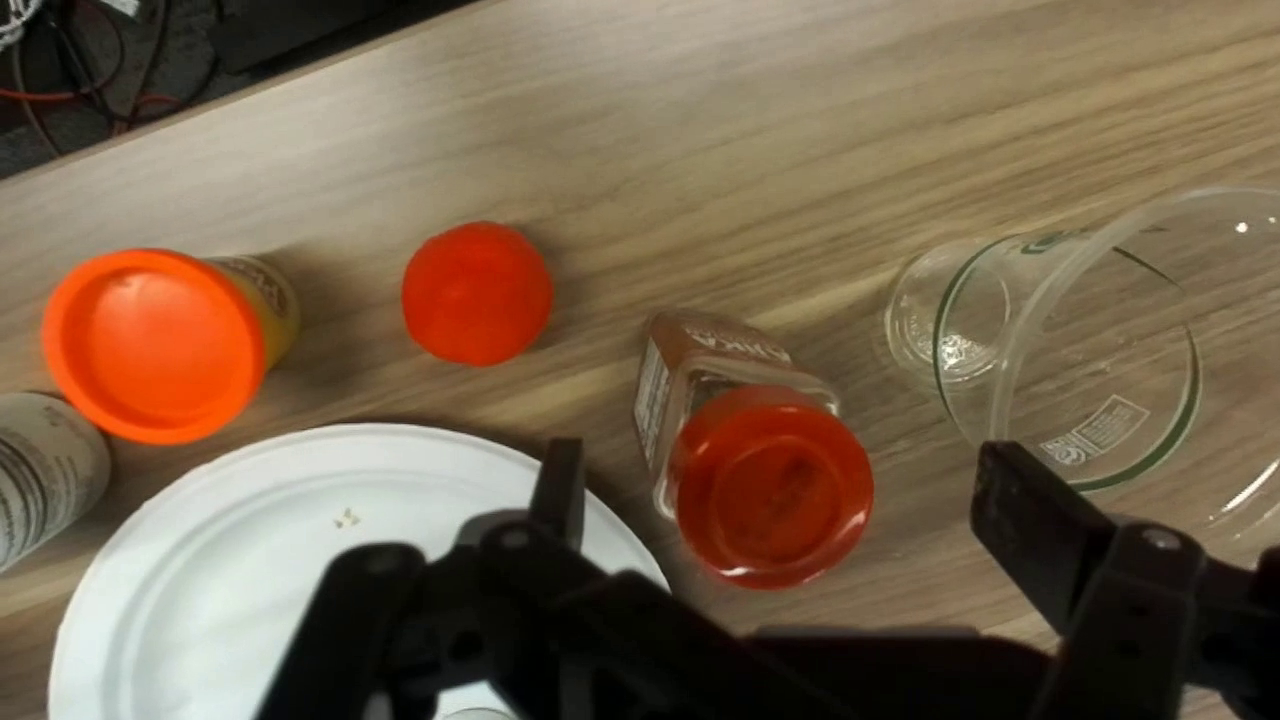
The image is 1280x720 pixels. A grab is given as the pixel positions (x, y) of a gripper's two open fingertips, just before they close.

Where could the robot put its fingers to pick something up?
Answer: [[136, 209], [271, 433]]

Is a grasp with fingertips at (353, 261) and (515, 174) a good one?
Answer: No

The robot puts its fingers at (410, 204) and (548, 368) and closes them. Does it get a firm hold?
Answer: No

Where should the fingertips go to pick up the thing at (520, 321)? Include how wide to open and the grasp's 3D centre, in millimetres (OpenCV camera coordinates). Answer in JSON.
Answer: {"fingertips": [[480, 197], [482, 377]], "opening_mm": 57, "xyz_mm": [-51, -23, 229]}

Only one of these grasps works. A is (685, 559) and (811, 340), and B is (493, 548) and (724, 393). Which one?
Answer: A

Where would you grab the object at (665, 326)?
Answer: [[623, 528], [860, 382]]

